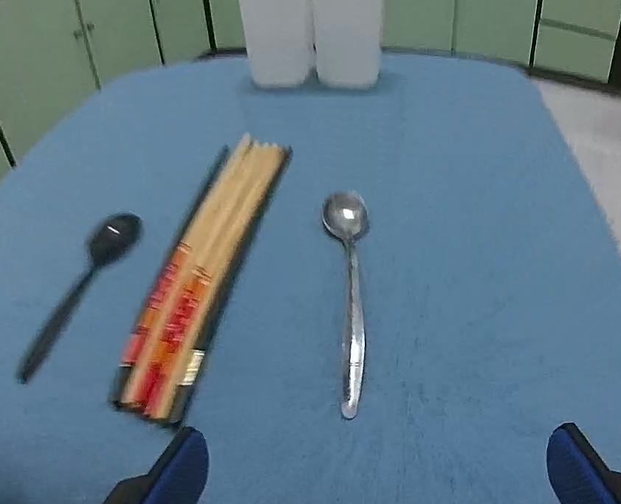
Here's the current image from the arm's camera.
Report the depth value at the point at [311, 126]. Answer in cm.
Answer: 39.4 centimeters
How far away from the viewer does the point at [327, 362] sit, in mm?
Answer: 207 millimeters
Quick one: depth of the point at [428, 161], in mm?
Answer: 333 millimeters
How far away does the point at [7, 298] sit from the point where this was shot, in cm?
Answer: 27.4 centimeters
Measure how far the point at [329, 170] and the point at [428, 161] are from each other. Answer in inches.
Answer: 3.0 inches
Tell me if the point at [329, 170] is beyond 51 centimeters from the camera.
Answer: No
